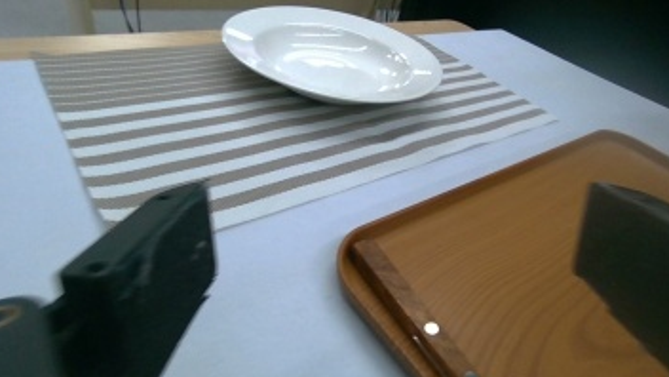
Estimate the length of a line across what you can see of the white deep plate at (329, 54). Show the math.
Real size ≈ 20.0 cm
Opposite edges: (223, 35), (439, 78)
Size in pixels = √((439 − 223)² + (78 − 35)²) = 220 px
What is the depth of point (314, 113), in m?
0.358
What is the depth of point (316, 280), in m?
0.221
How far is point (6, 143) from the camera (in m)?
0.253
